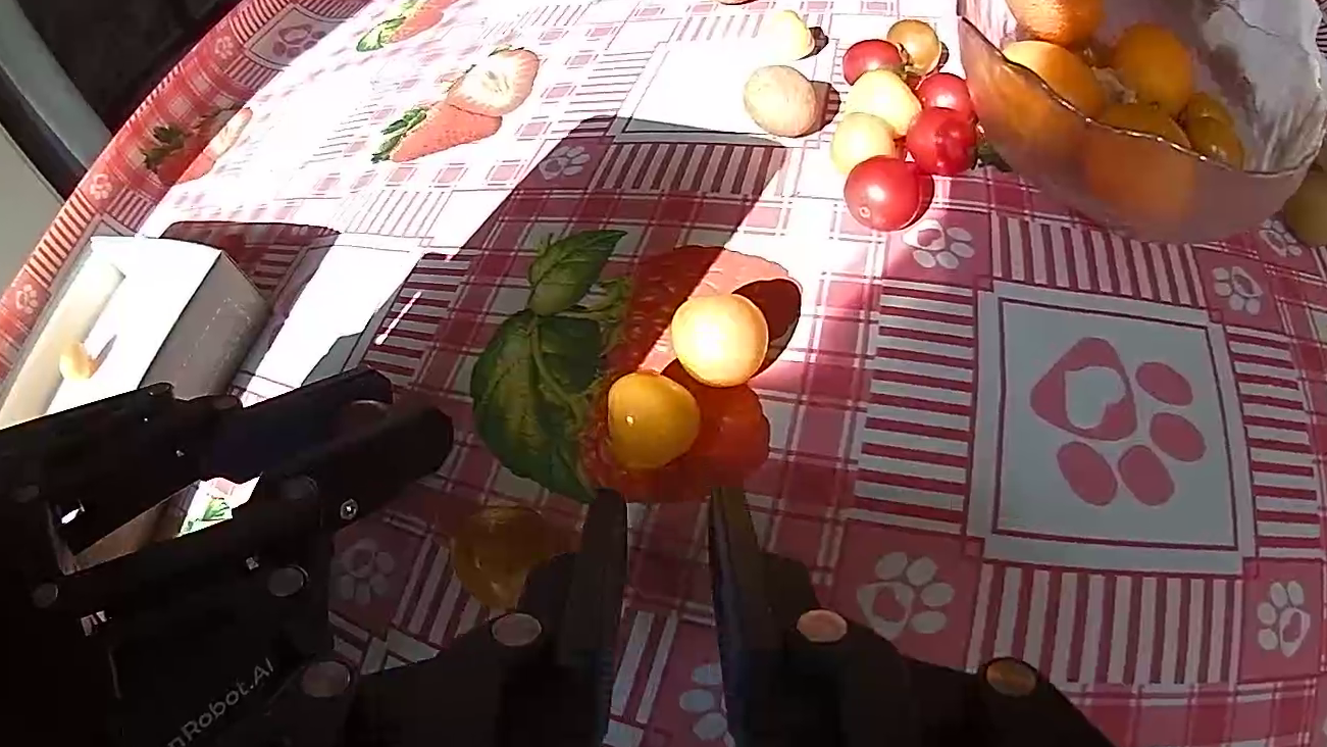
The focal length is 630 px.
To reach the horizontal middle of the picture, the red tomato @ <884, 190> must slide left.
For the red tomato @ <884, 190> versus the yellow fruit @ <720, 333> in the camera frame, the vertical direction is up.
